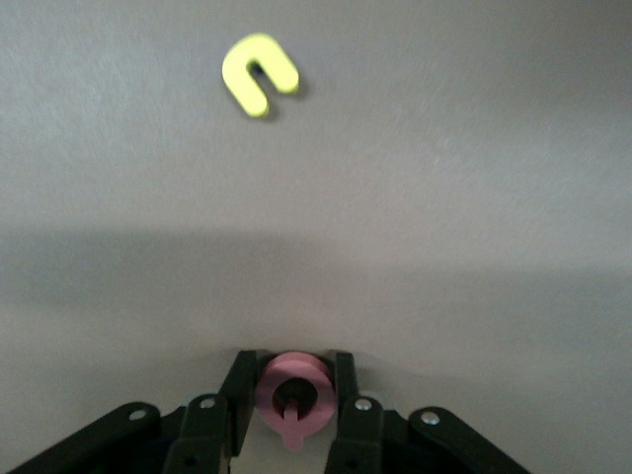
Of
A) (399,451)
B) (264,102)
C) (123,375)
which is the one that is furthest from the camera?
(123,375)

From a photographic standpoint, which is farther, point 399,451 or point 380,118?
point 380,118

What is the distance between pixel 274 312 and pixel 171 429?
5.7cm

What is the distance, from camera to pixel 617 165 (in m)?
0.146

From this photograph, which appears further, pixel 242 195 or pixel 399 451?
pixel 242 195

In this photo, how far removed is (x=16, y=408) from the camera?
16.1cm

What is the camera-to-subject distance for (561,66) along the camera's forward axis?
14.2 cm

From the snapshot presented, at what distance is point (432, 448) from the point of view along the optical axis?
3.95 inches

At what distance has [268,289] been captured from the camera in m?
0.153

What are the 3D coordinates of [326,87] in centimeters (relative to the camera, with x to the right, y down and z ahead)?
(0.3, -5.8, 14.3)

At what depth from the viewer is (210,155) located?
0.147m

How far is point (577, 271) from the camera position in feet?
0.497

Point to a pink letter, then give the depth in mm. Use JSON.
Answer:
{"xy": [293, 396], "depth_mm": 151}

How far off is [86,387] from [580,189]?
0.216 m

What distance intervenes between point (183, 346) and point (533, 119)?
164 millimetres

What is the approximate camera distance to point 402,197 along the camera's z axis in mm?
148

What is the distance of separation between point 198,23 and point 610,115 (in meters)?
0.159

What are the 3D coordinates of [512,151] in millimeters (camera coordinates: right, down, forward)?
(74, -34, 146)
